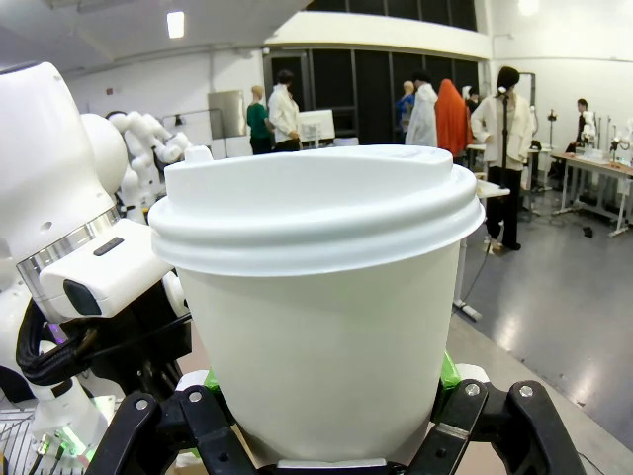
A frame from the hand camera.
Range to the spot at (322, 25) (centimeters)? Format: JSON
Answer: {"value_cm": 549.7}
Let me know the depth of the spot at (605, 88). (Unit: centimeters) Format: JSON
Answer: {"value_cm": 418.5}
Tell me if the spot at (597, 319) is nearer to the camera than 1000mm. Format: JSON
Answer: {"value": false}
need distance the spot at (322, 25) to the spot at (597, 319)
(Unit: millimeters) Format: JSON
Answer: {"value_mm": 5919}
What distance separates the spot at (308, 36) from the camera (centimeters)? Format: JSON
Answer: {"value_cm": 550.4}
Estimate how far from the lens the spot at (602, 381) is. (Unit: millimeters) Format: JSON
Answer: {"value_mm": 1447}
